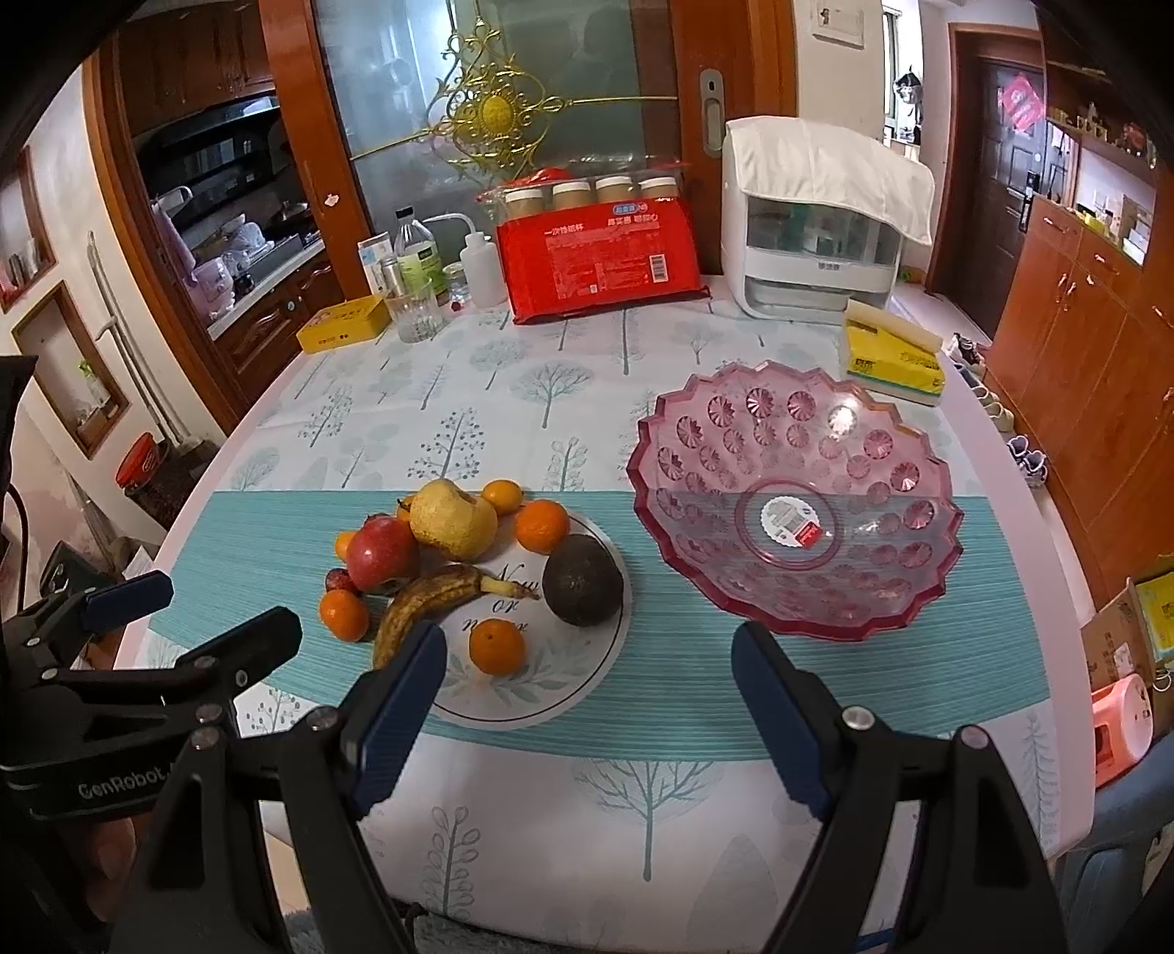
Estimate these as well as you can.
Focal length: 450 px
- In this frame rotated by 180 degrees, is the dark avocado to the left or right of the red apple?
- left
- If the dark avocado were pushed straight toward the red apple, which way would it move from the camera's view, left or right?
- left
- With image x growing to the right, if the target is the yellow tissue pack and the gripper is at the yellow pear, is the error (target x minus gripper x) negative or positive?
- positive
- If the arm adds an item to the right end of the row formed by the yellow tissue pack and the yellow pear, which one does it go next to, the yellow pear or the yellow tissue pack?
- the yellow tissue pack
